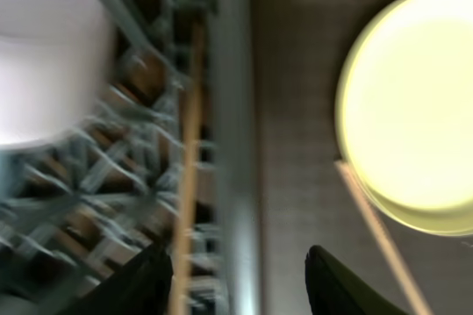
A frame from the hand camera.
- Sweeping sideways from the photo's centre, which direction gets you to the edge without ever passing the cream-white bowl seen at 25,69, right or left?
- right
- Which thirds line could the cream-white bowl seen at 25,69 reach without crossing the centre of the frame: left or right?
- left
